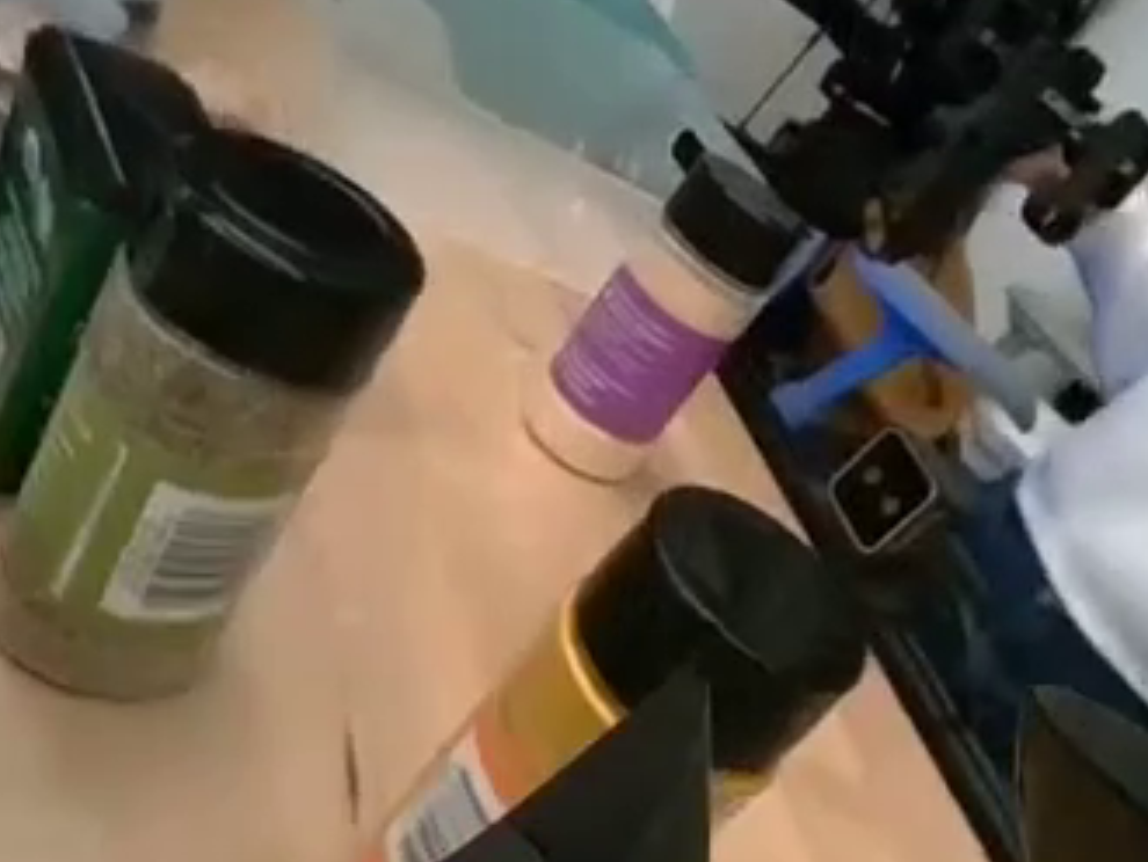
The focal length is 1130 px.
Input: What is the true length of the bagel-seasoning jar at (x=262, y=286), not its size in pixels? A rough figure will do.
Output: around 11 cm
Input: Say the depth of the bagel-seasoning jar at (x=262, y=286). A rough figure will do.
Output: That's 19 cm.
